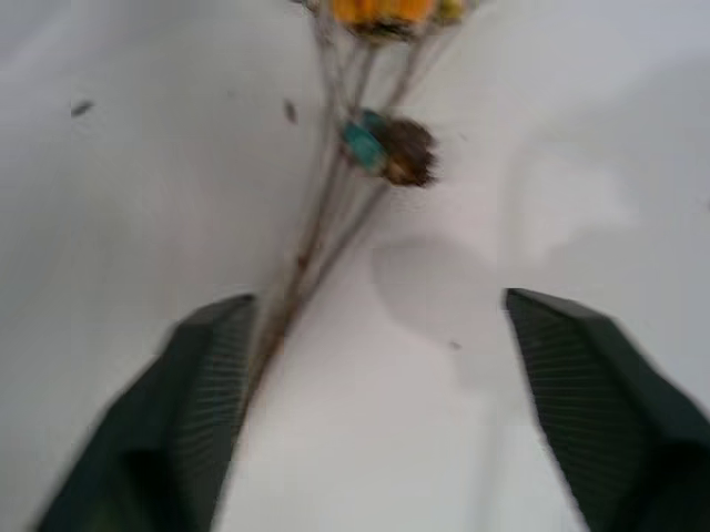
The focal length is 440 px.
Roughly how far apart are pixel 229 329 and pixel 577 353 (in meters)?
0.06

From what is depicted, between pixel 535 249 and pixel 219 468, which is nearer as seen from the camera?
pixel 219 468

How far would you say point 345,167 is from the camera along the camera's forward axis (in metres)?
0.16

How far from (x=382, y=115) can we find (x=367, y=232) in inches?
1.72

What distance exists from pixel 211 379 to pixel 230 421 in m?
0.01

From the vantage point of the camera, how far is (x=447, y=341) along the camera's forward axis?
0.15 meters

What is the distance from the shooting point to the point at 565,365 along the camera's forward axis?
0.08 meters

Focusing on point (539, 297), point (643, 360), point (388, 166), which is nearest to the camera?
point (643, 360)

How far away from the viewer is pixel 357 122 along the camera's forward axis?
162 millimetres

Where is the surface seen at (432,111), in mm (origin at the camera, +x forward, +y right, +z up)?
(163, 31, 58)

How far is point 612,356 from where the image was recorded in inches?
2.71

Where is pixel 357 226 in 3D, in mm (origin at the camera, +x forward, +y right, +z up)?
(158, 3, 14)

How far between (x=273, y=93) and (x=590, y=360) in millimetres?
142

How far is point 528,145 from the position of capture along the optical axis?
0.532 ft

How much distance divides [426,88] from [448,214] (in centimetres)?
4.9

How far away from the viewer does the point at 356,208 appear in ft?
0.52

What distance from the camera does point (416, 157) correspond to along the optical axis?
0.14 metres

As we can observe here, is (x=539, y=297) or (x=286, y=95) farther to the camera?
(x=286, y=95)

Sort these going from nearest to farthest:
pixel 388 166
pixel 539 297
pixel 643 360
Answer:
pixel 643 360
pixel 539 297
pixel 388 166

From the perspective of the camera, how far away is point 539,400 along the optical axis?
0.09 metres

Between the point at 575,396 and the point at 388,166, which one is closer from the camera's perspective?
the point at 575,396

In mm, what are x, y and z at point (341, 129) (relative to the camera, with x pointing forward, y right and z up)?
(163, -3, 51)
